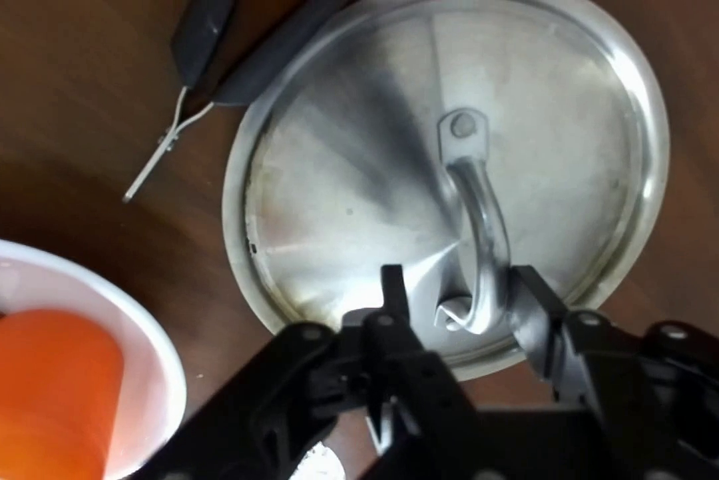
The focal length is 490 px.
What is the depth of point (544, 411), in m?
0.096
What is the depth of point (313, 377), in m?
0.110
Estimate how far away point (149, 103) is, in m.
0.173
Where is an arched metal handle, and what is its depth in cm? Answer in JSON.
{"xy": [463, 139], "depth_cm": 18.7}
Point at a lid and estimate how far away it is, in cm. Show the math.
Location: (341, 187)
Endpoints: (225, 188), (663, 188)
Span in the image = 663 − 225 = 438 px
Actual span ≈ 18.4 cm
Depth = focal length × actual span ÷ span in the image = 490 × 18.4 ÷ 438 = 20.6 cm
